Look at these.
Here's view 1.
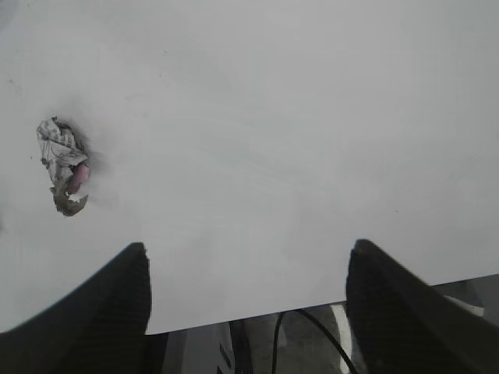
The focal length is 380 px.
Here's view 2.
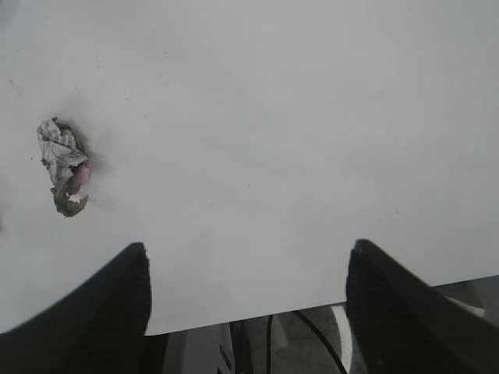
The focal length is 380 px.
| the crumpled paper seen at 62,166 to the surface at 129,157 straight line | 0.045 m |
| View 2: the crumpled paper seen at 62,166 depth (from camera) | 0.271 m |
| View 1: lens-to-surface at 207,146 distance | 0.295 m |
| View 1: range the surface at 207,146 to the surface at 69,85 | 0.108 m |
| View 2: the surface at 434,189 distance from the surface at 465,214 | 0.036 m |
